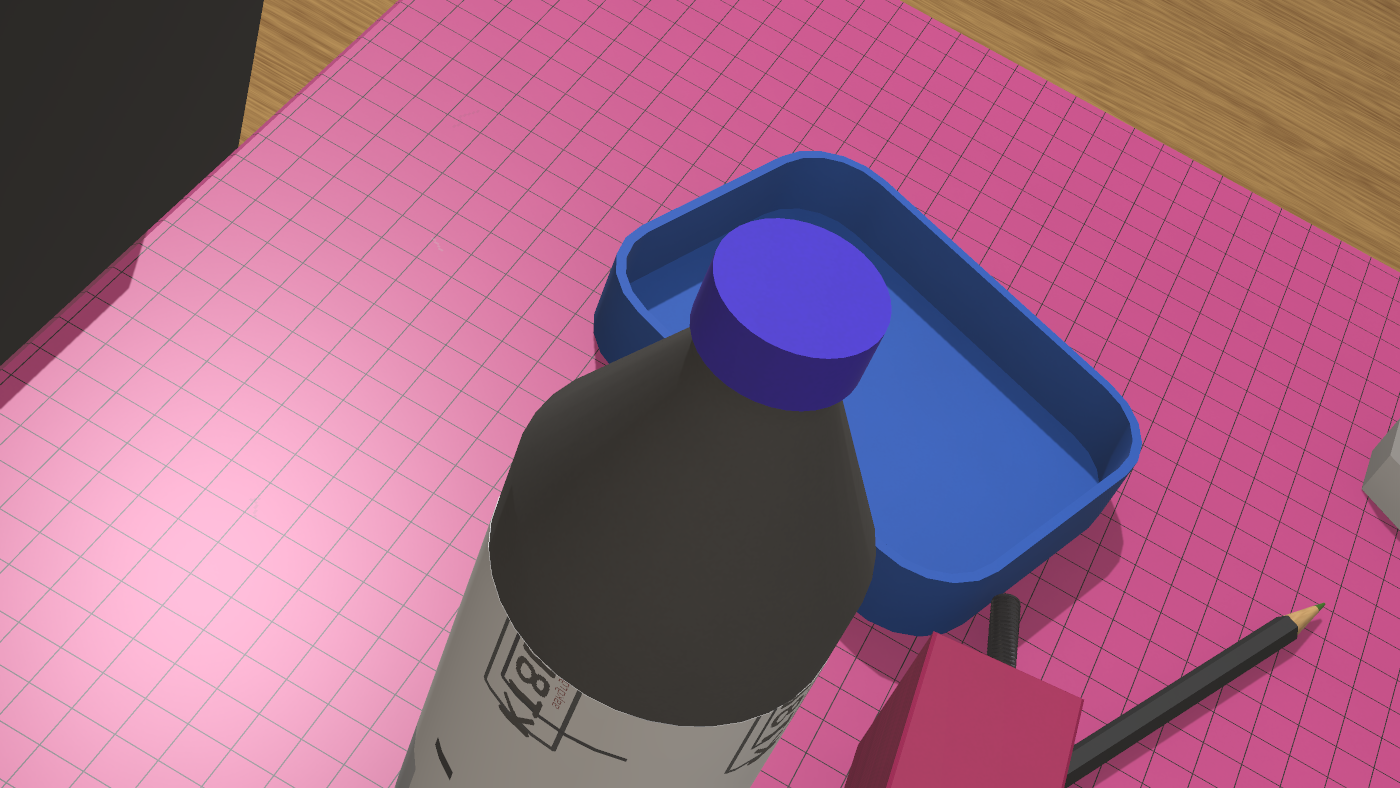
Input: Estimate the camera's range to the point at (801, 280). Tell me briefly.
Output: 33.3 centimeters, roughly.
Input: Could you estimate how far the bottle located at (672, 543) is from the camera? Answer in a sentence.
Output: It's roughly 34.5 centimeters from the lens.
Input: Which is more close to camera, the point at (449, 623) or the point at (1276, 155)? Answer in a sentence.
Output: It looks like the point at (449, 623) is nearer.
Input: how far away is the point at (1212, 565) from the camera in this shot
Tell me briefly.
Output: 59.5 centimeters from the camera.
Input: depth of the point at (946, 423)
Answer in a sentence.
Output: I'd say 59.6 centimeters.
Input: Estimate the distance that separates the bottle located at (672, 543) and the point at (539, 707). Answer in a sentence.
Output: The distance is about 4.9 centimeters.
